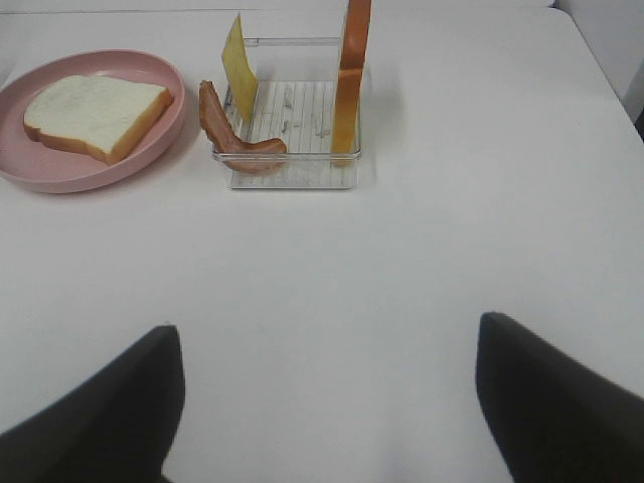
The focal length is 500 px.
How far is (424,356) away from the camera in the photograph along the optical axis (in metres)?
0.368

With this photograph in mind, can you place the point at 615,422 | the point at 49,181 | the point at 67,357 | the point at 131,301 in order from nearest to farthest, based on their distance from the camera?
1. the point at 615,422
2. the point at 67,357
3. the point at 131,301
4. the point at 49,181

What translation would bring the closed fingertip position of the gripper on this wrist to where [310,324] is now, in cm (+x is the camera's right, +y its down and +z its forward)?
(-0.9, 4.7, 26.7)

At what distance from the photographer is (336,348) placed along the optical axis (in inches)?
14.72

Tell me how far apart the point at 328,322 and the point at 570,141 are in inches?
12.37

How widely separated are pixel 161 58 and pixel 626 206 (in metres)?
0.492

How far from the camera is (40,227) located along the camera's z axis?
457 mm

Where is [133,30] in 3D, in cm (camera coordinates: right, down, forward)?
(-24.5, -25.0, 66.0)

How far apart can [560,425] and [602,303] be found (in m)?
0.357

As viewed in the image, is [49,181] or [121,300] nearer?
[121,300]

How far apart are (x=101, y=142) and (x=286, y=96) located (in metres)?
0.201

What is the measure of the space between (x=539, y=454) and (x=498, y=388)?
1.7 centimetres

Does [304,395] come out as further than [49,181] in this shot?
No

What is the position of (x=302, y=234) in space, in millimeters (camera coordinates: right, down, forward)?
(-17, 10, 443)

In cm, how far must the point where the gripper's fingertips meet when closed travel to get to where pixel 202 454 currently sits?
25.5

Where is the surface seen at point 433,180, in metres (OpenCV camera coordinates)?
(0.106, -0.041, 0.480)

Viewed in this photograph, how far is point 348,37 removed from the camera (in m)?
0.409

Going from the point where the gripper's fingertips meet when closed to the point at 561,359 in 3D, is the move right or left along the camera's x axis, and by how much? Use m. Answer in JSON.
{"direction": "right", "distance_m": 0.044}

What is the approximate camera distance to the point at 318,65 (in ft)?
1.889

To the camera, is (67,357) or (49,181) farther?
(49,181)

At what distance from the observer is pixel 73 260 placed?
0.433m

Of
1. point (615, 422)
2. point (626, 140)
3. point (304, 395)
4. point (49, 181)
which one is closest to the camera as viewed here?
point (615, 422)

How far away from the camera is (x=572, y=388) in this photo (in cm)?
8.3

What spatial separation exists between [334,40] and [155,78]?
206 mm

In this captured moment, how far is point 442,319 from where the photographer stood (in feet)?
1.269

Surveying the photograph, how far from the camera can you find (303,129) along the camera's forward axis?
1.746 feet

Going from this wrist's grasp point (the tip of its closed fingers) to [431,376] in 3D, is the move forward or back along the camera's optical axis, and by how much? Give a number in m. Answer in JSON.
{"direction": "forward", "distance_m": 0.238}
